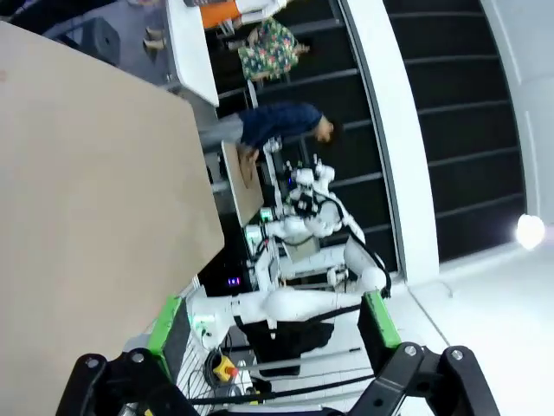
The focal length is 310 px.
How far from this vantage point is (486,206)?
3958 millimetres

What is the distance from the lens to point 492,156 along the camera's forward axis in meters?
3.809

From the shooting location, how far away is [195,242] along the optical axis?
3.162 feet

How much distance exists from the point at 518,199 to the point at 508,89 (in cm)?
170.1

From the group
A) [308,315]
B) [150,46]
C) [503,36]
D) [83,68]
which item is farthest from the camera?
[503,36]

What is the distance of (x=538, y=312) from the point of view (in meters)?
2.365

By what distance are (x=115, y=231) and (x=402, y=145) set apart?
405.3 centimetres

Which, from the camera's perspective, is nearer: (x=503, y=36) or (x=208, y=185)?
(x=208, y=185)

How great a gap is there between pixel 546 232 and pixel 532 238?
0.970 meters

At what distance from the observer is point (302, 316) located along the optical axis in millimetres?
1009

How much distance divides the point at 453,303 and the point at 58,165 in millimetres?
3937

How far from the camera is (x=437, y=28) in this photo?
11.634 ft

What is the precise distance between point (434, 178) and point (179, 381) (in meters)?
4.126

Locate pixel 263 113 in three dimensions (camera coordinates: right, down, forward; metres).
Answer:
(-0.097, -0.754, 2.321)

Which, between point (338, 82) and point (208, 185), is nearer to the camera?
point (208, 185)

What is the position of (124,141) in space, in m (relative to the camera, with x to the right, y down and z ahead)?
(-0.349, -0.163, 0.653)

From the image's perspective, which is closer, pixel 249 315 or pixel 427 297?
pixel 249 315

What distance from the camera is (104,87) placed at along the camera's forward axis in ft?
1.929

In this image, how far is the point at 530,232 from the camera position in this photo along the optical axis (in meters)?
2.879

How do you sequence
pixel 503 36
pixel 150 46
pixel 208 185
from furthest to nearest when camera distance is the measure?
pixel 503 36 → pixel 150 46 → pixel 208 185

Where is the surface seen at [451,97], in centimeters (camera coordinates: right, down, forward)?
(246.0, -161.8, 373.9)

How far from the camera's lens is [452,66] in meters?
3.640

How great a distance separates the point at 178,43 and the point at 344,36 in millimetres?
3596
